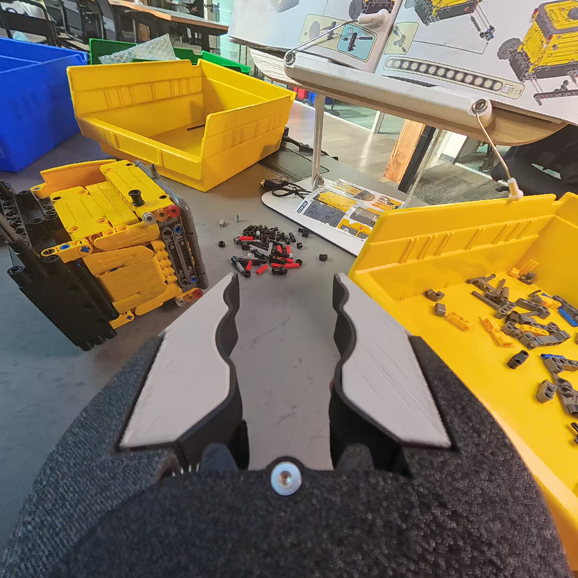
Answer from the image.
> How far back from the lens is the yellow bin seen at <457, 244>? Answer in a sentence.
The yellow bin seen at <457, 244> is at a depth of 27.6 centimeters.
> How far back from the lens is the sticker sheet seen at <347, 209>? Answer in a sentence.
The sticker sheet seen at <347, 209> is at a depth of 40.4 centimeters.
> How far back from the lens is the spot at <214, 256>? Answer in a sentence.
The spot at <214, 256> is at a depth of 30.4 centimeters.
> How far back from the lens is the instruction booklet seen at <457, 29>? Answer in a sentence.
The instruction booklet seen at <457, 29> is at a depth of 24.4 centimeters.
